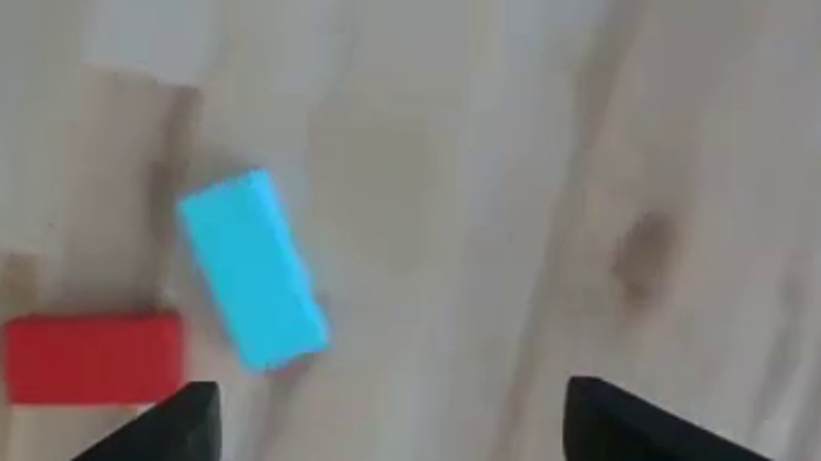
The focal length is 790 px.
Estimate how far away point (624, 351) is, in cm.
26.3
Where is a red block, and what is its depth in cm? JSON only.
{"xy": [88, 358], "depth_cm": 26.4}
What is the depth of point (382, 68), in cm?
25.7
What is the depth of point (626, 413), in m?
0.092
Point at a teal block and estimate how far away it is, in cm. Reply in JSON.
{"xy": [249, 261], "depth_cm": 25.5}
